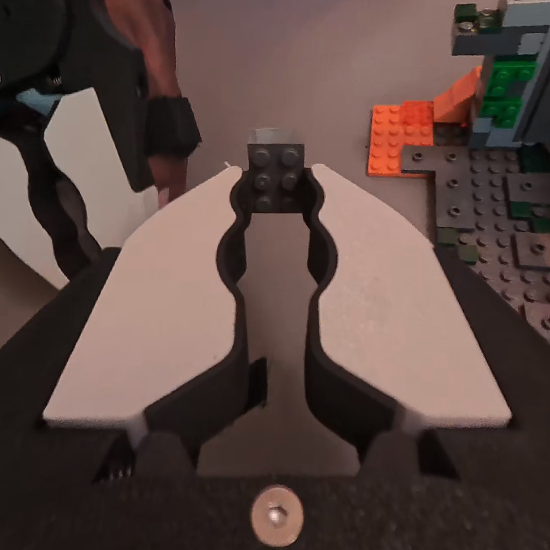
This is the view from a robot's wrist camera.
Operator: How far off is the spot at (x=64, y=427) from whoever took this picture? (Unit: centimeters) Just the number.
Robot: 6.7
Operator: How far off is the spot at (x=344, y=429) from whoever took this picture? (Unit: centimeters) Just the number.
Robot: 7.9
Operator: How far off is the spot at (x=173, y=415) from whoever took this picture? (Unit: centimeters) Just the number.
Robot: 7.0
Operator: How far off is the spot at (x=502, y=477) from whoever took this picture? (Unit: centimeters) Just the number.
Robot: 6.2
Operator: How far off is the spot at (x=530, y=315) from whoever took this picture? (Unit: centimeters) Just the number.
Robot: 17.8
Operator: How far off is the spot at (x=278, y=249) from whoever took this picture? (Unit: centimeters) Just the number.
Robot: 21.7
